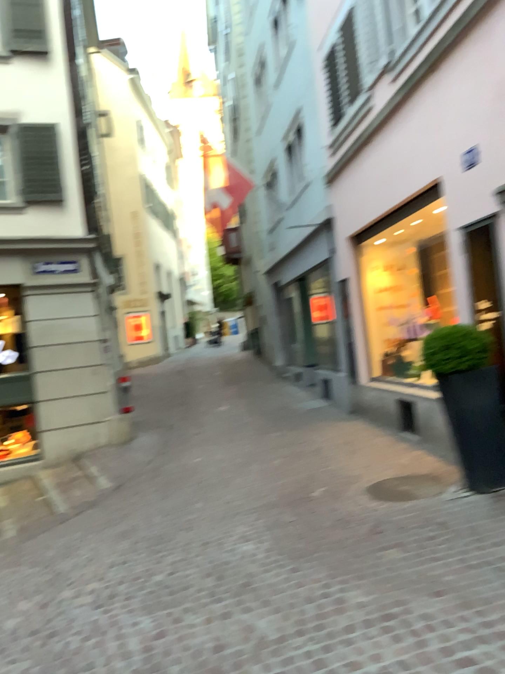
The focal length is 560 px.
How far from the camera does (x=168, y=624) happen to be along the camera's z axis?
329 centimetres

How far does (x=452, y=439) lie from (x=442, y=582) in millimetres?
1673

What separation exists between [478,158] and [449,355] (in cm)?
153

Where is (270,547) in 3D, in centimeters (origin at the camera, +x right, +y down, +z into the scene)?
(14, 157, 408)

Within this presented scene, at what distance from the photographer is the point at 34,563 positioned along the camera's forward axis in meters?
4.85

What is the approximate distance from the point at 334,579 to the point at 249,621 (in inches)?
23.3

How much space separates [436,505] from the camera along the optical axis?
439 centimetres

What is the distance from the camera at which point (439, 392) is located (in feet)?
15.3

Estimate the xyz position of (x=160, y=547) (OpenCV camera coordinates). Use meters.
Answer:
(-0.73, 1.76, 4.55)

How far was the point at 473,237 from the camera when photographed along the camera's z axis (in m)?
4.54

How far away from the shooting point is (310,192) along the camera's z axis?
13.7ft

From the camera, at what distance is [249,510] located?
4.95m

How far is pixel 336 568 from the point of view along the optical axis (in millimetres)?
3537

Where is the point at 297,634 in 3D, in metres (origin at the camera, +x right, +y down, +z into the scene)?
(0.23, 1.55, 2.88)

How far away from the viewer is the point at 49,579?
4418 millimetres
